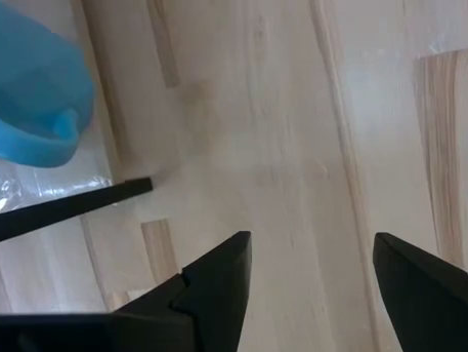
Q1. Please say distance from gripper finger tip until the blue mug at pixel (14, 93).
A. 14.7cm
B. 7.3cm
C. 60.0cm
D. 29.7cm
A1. A

